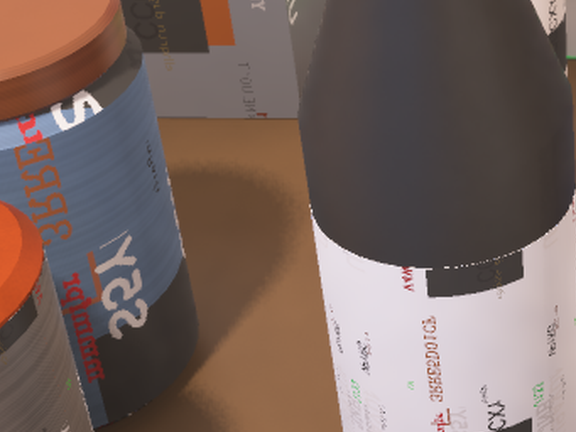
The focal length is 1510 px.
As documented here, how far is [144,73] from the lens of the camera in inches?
16.90

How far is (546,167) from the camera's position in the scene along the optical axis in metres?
0.31

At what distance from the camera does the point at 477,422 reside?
0.34m

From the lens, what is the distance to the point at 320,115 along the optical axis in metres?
0.31

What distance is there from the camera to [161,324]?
0.45 metres

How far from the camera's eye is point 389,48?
0.30m

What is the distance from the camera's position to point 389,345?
332mm
